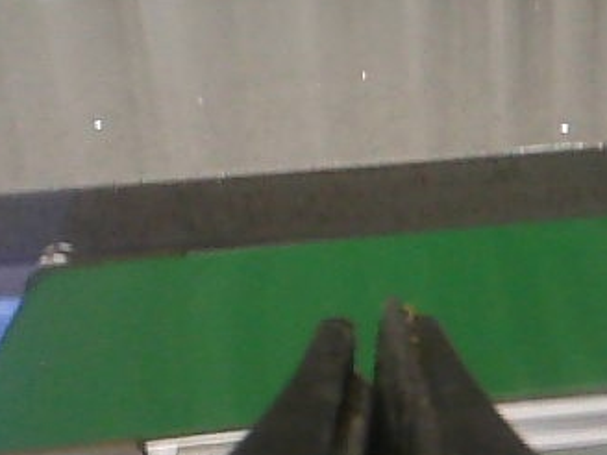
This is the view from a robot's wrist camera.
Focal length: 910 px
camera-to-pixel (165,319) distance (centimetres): 42
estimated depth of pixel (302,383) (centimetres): 10
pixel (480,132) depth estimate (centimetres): 54
